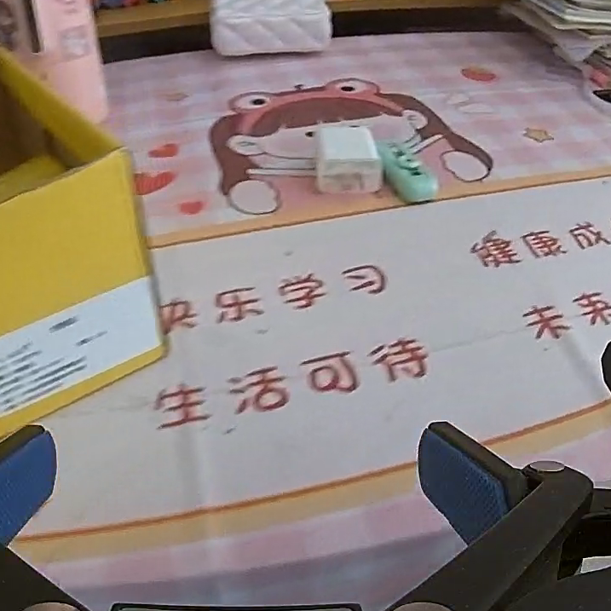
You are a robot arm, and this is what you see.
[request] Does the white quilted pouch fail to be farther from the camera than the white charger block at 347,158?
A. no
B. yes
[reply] A.
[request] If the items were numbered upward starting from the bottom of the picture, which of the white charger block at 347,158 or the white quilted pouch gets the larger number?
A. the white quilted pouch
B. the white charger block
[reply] A.
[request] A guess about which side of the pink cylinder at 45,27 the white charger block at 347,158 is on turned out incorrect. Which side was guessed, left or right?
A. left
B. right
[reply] A.
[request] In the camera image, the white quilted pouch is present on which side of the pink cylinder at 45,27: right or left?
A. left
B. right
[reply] B.
